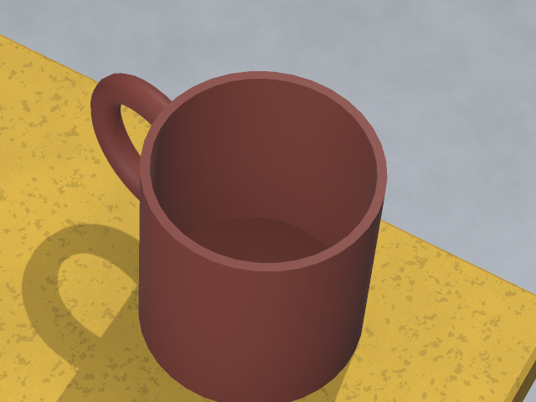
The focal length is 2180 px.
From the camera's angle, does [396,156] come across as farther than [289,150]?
Yes

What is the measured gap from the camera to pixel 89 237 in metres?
0.73

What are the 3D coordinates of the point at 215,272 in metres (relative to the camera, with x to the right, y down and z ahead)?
(-0.015, 0.021, 0.638)

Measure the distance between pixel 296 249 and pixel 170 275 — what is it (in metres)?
0.08

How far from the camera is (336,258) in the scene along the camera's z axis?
0.64 meters

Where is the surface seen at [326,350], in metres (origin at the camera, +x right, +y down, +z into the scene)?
(0.018, 0.047, 0.684)

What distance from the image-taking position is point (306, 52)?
6.008 ft

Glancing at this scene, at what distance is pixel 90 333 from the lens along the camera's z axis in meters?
0.71

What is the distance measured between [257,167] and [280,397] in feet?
0.25

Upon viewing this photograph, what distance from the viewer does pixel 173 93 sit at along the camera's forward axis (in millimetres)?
1799

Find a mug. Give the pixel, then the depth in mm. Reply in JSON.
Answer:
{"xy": [250, 203], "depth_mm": 729}

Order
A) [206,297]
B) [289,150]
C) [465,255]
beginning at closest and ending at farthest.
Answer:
[206,297]
[289,150]
[465,255]

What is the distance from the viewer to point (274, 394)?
2.273ft

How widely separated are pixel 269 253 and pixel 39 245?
0.252ft

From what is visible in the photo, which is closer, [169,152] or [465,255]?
[169,152]

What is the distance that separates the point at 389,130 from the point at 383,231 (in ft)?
3.45

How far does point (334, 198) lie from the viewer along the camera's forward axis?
707 millimetres

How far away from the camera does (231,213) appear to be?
0.73 m
